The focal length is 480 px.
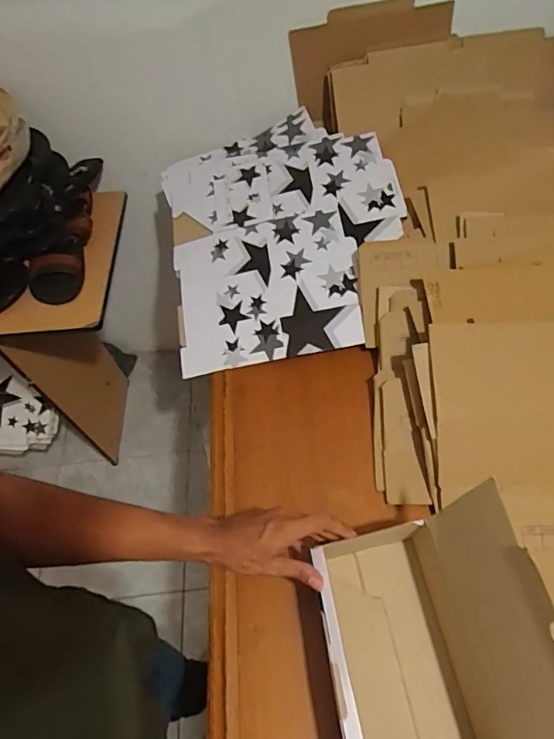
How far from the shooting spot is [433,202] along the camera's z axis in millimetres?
859

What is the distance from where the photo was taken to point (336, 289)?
0.860m

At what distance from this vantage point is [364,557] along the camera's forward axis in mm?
664

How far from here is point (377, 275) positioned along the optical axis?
83.5 cm

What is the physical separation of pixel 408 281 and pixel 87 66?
868 millimetres

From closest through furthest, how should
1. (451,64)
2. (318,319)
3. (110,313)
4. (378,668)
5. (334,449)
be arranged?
(378,668), (334,449), (318,319), (451,64), (110,313)

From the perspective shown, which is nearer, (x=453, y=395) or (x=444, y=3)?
(x=453, y=395)

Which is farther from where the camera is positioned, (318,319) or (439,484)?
(318,319)

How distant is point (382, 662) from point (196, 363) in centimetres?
52.9

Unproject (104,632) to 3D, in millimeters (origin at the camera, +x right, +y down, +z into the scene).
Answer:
(-143, 218, 424)

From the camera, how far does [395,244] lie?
2.745 feet

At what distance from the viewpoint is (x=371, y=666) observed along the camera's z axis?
61.7cm

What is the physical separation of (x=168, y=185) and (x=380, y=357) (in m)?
0.598

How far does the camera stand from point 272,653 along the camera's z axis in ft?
2.086

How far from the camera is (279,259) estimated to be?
2.937ft

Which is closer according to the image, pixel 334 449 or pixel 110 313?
pixel 334 449

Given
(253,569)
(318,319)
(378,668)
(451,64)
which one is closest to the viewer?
(253,569)

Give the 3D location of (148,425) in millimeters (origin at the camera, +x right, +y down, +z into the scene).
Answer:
(-426, 184, 1669)

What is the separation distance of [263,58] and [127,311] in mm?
909

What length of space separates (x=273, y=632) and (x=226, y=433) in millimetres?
285

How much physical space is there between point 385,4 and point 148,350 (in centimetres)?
130.9

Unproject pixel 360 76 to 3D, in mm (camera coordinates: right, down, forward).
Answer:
(173, -604, 957)

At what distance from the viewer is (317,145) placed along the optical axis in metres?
0.975
